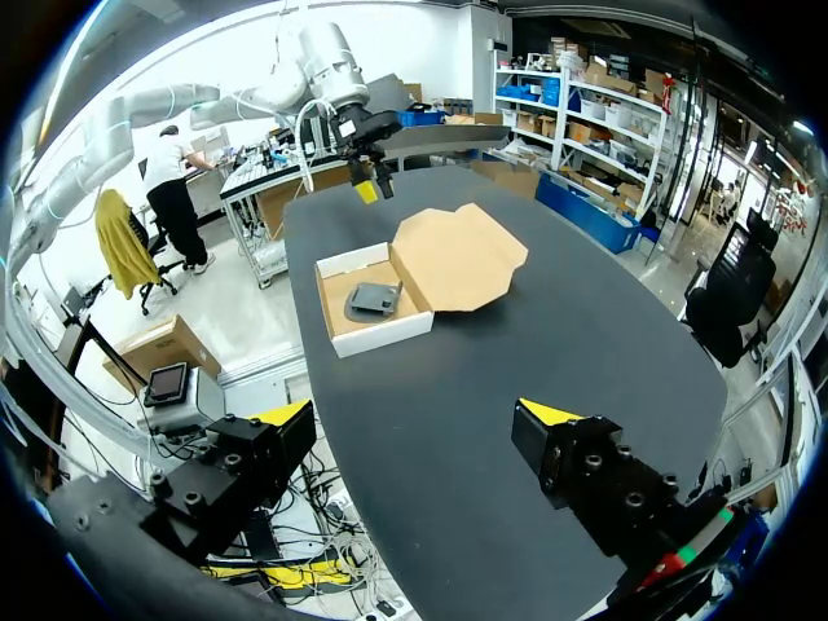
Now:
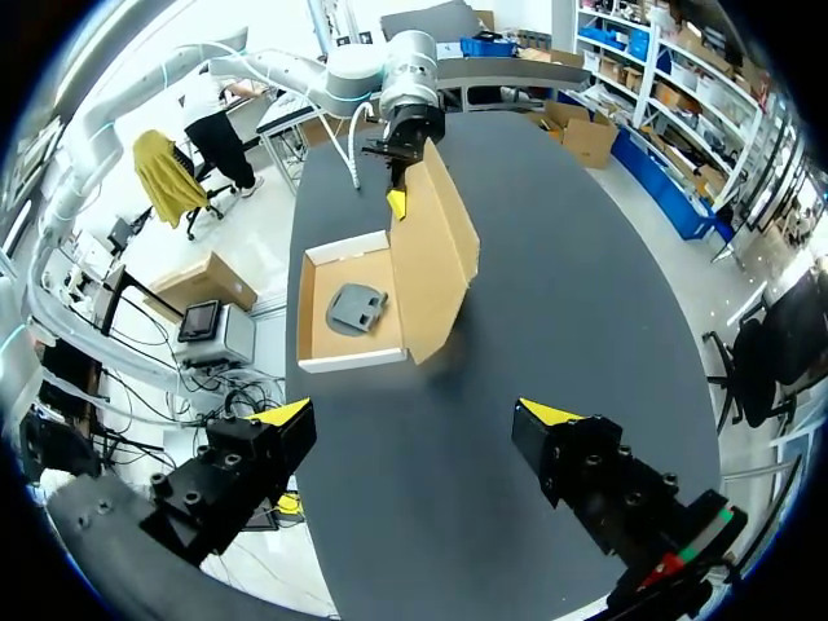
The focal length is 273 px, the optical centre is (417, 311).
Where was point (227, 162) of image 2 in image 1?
[182, 234]
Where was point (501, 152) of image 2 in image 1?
[455, 192]
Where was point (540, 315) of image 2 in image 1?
[523, 285]
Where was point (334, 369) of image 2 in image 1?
[365, 349]
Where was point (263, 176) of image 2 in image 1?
[214, 253]
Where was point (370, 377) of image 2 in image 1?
[402, 349]
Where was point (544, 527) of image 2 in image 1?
hidden
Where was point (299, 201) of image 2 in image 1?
[289, 238]
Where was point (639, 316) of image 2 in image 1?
[596, 276]
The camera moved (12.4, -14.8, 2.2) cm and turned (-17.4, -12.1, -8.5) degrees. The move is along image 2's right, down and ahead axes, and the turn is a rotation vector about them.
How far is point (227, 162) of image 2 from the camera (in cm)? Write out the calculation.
Match in image 1: (182, 234)
Lens distortion: too large to triangulate
Depth ≈ 157.5 cm
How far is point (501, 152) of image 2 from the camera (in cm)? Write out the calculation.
Match in image 1: (455, 192)
Lens distortion: too large to triangulate
Depth ≈ 56.3 cm
